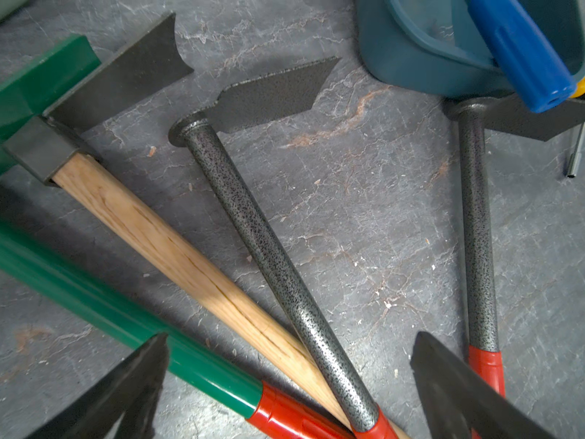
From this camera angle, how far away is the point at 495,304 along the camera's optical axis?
0.24 meters

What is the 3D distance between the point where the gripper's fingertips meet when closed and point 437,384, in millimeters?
51

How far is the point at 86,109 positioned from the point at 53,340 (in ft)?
0.48

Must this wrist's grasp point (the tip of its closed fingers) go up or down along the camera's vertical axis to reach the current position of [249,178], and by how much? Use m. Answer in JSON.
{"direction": "up", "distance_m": 0.082}

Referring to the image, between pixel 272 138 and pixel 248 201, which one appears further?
pixel 272 138

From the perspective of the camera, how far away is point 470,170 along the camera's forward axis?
25.6 centimetres

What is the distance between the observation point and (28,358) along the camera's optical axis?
0.16 m

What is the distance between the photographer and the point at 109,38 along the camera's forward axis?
0.637 feet

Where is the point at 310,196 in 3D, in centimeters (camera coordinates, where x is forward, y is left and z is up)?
(22.7, -1.6, 2.0)

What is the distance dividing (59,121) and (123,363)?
0.527ft

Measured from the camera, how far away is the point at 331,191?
0.766ft

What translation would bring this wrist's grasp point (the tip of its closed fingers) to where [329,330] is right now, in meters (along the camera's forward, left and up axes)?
(0.078, -0.028, -0.025)

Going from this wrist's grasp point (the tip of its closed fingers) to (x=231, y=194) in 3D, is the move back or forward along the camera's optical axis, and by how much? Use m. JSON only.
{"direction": "forward", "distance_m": 0.069}

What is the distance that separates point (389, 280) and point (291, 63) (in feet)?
0.72

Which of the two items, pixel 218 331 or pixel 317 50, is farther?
pixel 317 50

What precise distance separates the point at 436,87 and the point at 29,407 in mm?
408

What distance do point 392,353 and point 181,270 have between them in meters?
0.20

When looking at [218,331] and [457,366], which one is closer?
[457,366]

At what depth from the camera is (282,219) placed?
217 mm

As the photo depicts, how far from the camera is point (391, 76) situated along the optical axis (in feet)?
0.81

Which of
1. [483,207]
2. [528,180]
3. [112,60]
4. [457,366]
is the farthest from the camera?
[528,180]

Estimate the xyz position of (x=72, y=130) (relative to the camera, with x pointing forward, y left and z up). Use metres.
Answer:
(0.165, 0.152, 0.057)

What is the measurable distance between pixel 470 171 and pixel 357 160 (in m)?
0.12

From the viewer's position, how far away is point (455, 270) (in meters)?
0.26

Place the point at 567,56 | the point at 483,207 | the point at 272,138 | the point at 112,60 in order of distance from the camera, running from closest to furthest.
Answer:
the point at 112,60 < the point at 272,138 < the point at 483,207 < the point at 567,56

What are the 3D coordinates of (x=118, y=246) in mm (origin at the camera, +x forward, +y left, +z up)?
(178, 128, -19)

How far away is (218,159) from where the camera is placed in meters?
0.17
